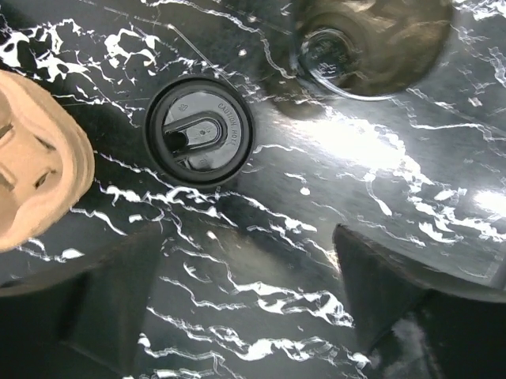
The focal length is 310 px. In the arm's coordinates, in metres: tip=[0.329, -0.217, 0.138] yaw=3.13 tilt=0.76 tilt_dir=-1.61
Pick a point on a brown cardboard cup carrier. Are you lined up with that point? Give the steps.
Brown cardboard cup carrier: at (46, 153)
Going straight down, the gripper lands at: (248, 199)
Gap right in the image ≈ -0.154 m
Gap up in the image ≈ 0.038 m
Image right, in the arm's axes = (cos(yaw), sin(yaw)) = (cos(3.13), sin(3.13)) = (-1.000, 0.012)
Image up, in the arm's axes = (-sin(yaw), cos(yaw)) = (-0.012, -1.000)
Move = gap right × image right + gap up × image up = -0.154 × (-1.000, 0.012) + 0.038 × (-0.012, -1.000) = (0.154, -0.040) m
Goal = tip + move = (0.329, -0.217) + (0.154, -0.040) = (0.483, -0.257) m
Length of the move = √(0.154² + (-0.040)²) = 0.159 m
Lined up (within 0.02 m)? 0.159 ≥ 0.02, so no
